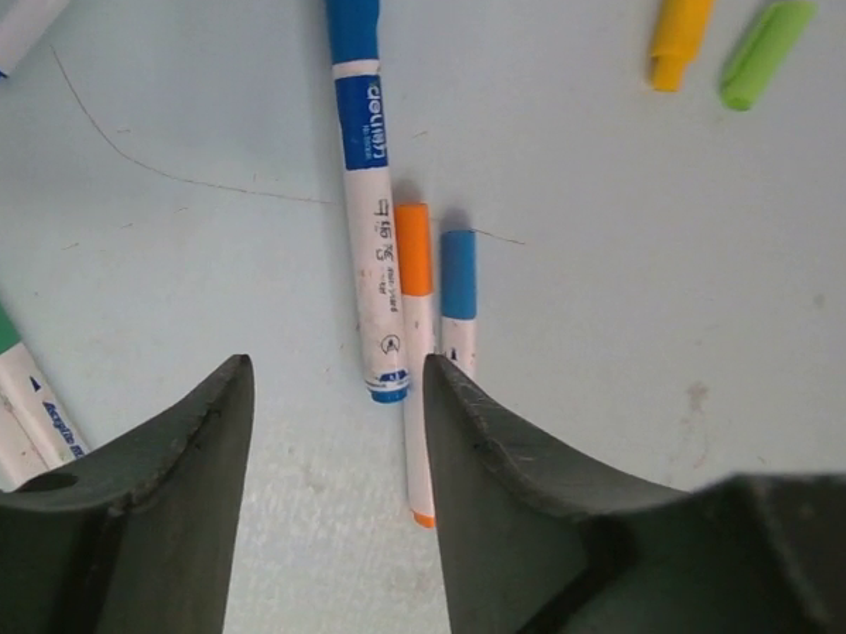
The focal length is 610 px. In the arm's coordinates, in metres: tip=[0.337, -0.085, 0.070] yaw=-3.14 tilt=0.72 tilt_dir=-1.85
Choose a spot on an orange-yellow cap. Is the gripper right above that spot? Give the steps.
Orange-yellow cap: pixel (411, 213)
Going straight down, the gripper lands at: (295, 313)
Gap right in the picture ≈ 0.038 m
Gap up in the picture ≈ 0.034 m
Picture right, in the arm's axes = (cos(yaw), sin(yaw)) = (cos(-3.14), sin(-3.14)) = (-1.000, -0.002)
Picture up, in the arm's axes = (-sin(yaw), cos(yaw)) = (0.002, -1.000)
Move = gap right * picture right + gap up * picture up = 0.038 * (-1.000, -0.002) + 0.034 * (0.002, -1.000) = (-0.038, -0.034) m
New position = tip + move = (0.337, -0.085) + (-0.038, -0.034) = (0.299, -0.119) m
Distance to move = sqrt((-0.038)^2 + (-0.034)^2) = 0.051 m
Lined up (within 0.02 m)? 0.051 >= 0.02, so no
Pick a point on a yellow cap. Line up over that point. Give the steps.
Yellow cap: pixel (685, 9)
Going straight down, the gripper lands at: (295, 313)
Gap right in the picture ≈ 0.135 m
Gap up in the picture ≈ 0.104 m
Picture right, in the arm's axes = (cos(yaw), sin(yaw)) = (cos(-3.14), sin(-3.14)) = (-1.000, -0.002)
Picture up, in the arm's axes = (-sin(yaw), cos(yaw)) = (0.002, -1.000)
Move = gap right * picture right + gap up * picture up = 0.135 * (-1.000, -0.002) + 0.104 * (0.002, -1.000) = (-0.135, -0.104) m
New position = tip + move = (0.337, -0.085) + (-0.135, -0.104) = (0.202, -0.189) m
Distance to move = sqrt((-0.135)^2 + (-0.104)^2) = 0.170 m
Lined up to begin with (within 0.02 m)? 0.170 >= 0.02, so no
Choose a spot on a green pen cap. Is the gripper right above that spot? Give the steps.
Green pen cap: pixel (773, 34)
Going straight down, the gripper lands at: (295, 313)
Gap right in the picture ≈ 0.176 m
Gap up in the picture ≈ 0.098 m
Picture right, in the arm's axes = (cos(yaw), sin(yaw)) = (cos(-3.14), sin(-3.14)) = (-1.000, -0.002)
Picture up, in the arm's axes = (-sin(yaw), cos(yaw)) = (0.002, -1.000)
Move = gap right * picture right + gap up * picture up = 0.176 * (-1.000, -0.002) + 0.098 * (0.002, -1.000) = (-0.176, -0.098) m
New position = tip + move = (0.337, -0.085) + (-0.176, -0.098) = (0.161, -0.183) m
Distance to move = sqrt((-0.176)^2 + (-0.098)^2) = 0.201 m
Lined up (within 0.02 m)? 0.201 >= 0.02, so no
